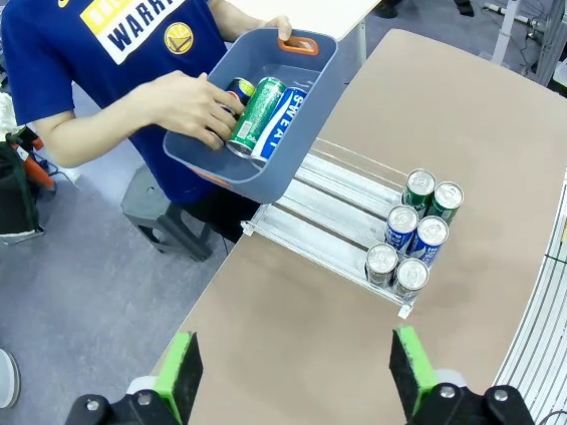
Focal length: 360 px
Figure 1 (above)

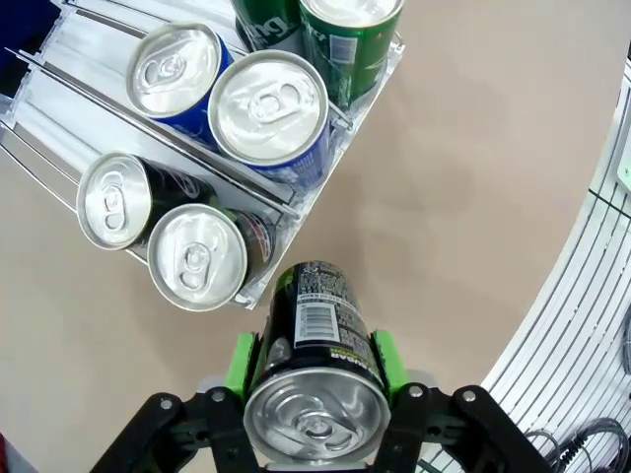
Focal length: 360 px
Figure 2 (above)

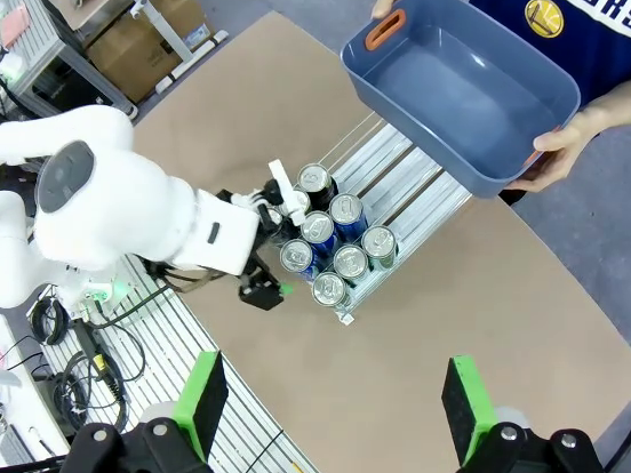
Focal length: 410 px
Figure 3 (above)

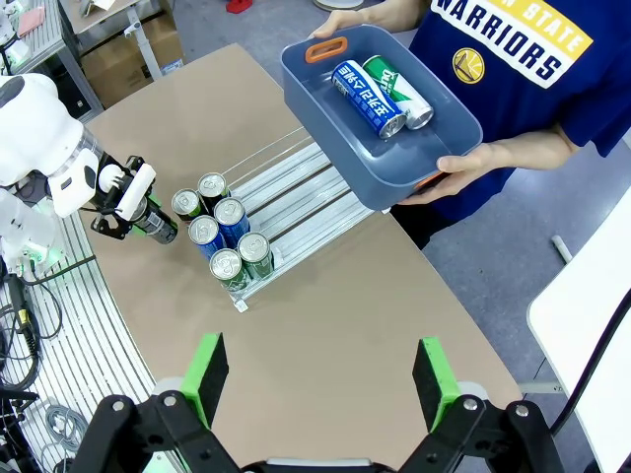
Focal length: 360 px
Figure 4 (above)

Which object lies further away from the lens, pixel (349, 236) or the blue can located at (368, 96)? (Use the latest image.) pixel (349, 236)
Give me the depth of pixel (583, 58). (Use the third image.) 47.8 centimetres
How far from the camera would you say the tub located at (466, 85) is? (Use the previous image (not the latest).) 54.6 centimetres
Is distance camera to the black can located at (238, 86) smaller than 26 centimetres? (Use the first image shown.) no
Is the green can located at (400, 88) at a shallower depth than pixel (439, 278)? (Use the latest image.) yes
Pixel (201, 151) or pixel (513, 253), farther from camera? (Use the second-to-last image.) pixel (201, 151)
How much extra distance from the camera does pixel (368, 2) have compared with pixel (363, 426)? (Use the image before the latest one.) 117.6 centimetres
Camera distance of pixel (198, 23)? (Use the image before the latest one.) 184.6 centimetres
